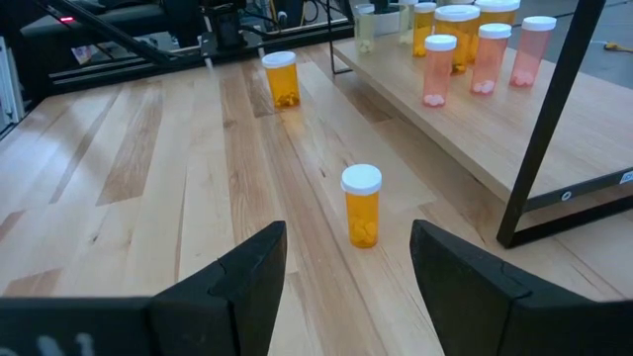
**Question:** Which direction, left or right, aligns the end effector with the yellow bottle at pixel (361, 178)?
**Answer:** right

**Question:** Along the gripper's pointing direction, would the yellow bottle at pixel (361, 178) lie beyond a 6 cm advance? Answer yes or no.
**Answer:** yes

